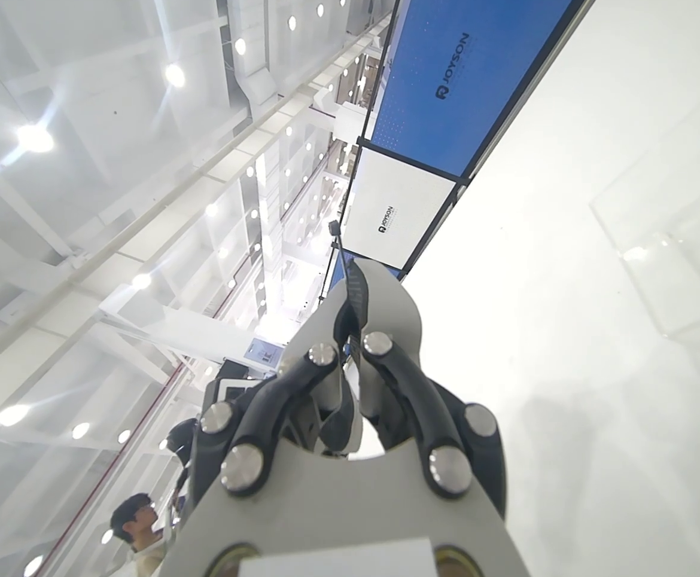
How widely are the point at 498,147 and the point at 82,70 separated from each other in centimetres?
665.3

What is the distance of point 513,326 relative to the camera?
0.794 feet

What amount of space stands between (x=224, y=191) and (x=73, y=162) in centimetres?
255.1

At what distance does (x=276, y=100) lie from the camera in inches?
310.71

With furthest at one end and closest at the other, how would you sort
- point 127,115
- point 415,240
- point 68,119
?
point 127,115 > point 68,119 > point 415,240

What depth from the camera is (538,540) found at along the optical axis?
152 mm

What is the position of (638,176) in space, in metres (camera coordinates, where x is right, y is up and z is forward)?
(0.189, 0.074, 0.169)

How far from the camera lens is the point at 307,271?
841.8cm

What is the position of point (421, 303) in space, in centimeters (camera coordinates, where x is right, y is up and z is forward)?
(14.7, -2.8, 53.3)

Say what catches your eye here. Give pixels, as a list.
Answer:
- zip tie [340,249]

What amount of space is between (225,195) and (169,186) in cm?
124.3

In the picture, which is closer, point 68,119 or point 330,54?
point 68,119

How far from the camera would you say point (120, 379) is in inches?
251.08

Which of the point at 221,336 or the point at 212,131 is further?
the point at 212,131

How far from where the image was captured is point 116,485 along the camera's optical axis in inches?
253.83

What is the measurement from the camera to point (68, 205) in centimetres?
480.8

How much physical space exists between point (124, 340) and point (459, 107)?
754.6cm

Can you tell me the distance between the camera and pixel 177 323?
5325mm
